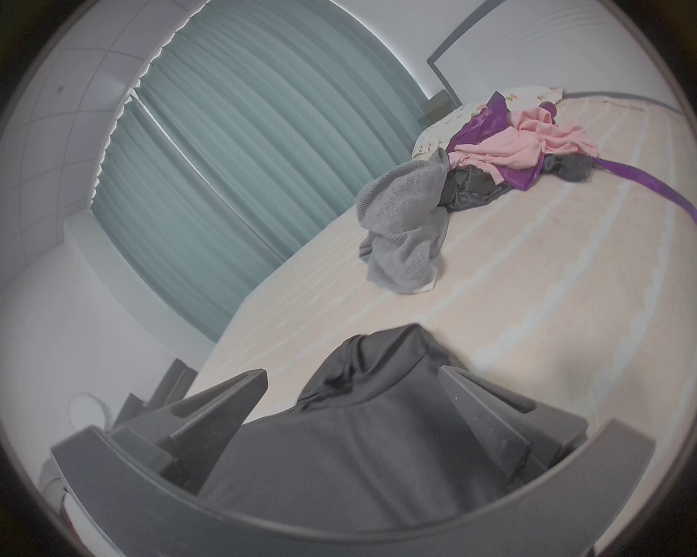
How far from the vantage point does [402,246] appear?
0.690ft

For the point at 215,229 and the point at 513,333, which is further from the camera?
the point at 215,229

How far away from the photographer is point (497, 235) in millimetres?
197

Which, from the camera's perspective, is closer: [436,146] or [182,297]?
[436,146]

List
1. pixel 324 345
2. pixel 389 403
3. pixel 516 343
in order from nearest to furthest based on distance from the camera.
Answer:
pixel 516 343, pixel 389 403, pixel 324 345

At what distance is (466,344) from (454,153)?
0.35 meters

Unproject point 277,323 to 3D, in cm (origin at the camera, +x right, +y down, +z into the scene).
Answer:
(-19.0, 12.1, 47.9)

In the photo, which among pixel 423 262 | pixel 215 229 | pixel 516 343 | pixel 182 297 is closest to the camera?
pixel 516 343

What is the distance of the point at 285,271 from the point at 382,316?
2.765 feet

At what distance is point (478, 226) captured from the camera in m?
0.23

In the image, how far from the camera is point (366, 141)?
1.17m

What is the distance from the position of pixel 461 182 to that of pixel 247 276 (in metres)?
1.80

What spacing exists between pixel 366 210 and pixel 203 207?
169.2 cm

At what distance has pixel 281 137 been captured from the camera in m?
1.11

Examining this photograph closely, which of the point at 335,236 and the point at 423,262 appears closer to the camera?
the point at 423,262

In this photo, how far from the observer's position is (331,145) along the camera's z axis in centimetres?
117.0

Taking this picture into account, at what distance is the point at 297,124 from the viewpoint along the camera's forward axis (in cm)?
107.4

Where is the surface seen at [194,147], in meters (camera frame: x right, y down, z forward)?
(-1.233, -1.046, 1.044)

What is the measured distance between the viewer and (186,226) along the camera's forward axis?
53.62 inches

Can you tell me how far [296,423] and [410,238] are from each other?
0.26m

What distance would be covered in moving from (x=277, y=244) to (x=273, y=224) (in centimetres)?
16.9

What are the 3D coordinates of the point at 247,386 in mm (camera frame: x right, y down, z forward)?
(-46, 49, 72)

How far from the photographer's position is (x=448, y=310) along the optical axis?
0.592ft
